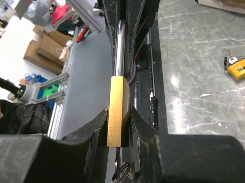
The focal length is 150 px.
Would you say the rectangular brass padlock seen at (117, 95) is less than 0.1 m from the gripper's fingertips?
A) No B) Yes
B) Yes
